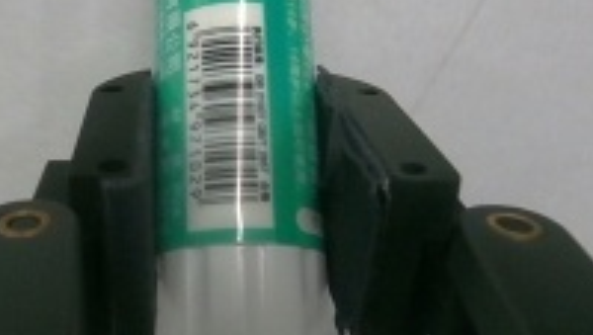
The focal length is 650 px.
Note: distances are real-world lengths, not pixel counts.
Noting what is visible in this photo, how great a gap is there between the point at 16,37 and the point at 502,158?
102 mm

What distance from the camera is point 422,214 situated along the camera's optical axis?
7.4 centimetres

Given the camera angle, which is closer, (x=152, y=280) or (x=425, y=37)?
(x=152, y=280)

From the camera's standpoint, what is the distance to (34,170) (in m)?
0.115

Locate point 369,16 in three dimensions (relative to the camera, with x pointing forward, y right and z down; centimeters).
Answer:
(14.3, 1.5, -3.2)

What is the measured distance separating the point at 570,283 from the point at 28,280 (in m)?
0.053

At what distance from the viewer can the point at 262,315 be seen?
78mm

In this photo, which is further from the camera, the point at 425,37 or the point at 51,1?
the point at 425,37

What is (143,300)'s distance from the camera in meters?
0.074

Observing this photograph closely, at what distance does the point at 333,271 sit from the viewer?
0.278 feet

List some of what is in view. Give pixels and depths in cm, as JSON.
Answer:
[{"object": "glue stick", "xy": [229, 57], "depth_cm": 8.6}]

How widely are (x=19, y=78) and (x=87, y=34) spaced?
16 mm

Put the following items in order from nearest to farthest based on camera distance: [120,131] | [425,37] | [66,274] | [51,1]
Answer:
[66,274]
[120,131]
[51,1]
[425,37]

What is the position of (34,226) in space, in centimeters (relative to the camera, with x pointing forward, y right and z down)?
(6.7, -2.9, 0.7)

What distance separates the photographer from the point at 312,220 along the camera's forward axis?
3.36 inches

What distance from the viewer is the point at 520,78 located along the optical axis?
0.149 meters

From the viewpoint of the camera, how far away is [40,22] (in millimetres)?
123

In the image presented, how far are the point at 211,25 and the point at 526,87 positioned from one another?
0.085 meters
